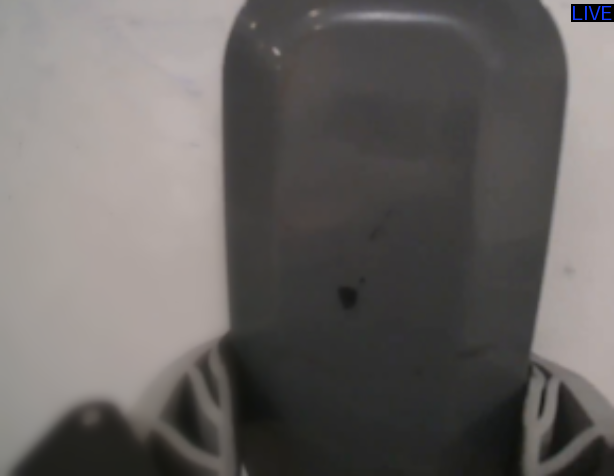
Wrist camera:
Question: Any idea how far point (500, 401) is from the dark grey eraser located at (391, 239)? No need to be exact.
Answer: I'd say 4 centimetres.

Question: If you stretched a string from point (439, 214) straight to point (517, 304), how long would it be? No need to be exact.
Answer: It comes to 2 centimetres.

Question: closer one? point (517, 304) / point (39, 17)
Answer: That would be point (517, 304).

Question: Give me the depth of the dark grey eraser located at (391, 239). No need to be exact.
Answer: The depth is 7 centimetres.

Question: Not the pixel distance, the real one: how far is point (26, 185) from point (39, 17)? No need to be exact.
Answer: About 5 centimetres.

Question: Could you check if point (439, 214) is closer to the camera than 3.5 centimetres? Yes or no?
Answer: No

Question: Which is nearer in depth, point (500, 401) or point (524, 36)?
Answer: Point (524, 36) is the nearer one.

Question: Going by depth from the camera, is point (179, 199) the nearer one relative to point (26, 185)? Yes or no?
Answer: Yes

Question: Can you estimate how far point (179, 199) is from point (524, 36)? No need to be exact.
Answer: About 9 centimetres.

